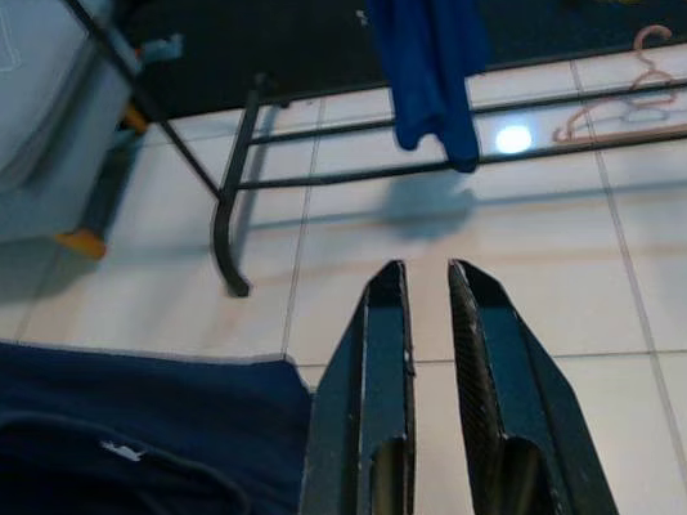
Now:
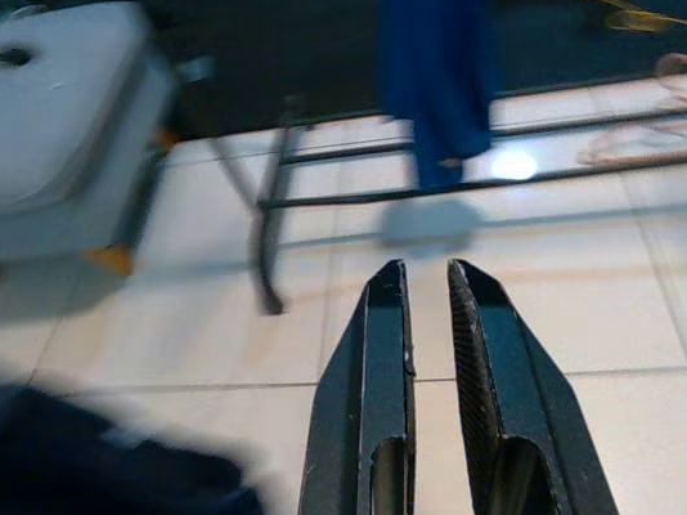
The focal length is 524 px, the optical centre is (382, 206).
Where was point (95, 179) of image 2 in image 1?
[57, 163]
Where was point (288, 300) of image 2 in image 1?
[255, 283]
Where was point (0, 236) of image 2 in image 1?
out of view
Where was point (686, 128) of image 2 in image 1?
[664, 103]
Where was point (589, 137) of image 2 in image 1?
[568, 113]
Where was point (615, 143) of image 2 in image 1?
[593, 120]
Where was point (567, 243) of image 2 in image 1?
[535, 225]
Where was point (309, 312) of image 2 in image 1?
[275, 294]
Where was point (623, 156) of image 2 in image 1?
[600, 134]
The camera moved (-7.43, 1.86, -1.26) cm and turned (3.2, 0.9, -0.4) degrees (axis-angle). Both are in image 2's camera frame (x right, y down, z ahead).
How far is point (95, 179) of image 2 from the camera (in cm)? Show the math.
Same point in image 1: (57, 163)
Lens distortion: small
With the camera's turn undone = (57, 163) rotated by (-3.2, -0.9, 0.4) degrees = (47, 190)
Shift in x = 47 - 95 = -48 px
Pixels from centre = 47 - 382 = -335 px
Depth = (focal length · move right - pixels from centre · move ahead) / shift = (524 · (-7.43) - (-335) · (-1.26)) / (-48) = (-3893.32 - 422.1) / (-48) = -4315.42 / (-48) = 89.9 cm
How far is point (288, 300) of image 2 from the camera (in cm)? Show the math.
Same point in image 1: (255, 283)
Lens distortion: small
With the camera's turn undone = (255, 283) rotated by (-3.2, -0.9, 0.4) degrees = (244, 313)
Shift in x = 244 - 288 = -44 px
Pixels from centre = 244 - 382 = -138 px
Depth = (focal length · move right - pixels from centre · move ahead) / shift = (524 · (-7.43) - (-138) · (-1.26)) / (-44) = (-3893.32 - 173.88) / (-44) = -4067.2 / (-44) = 92.4 cm
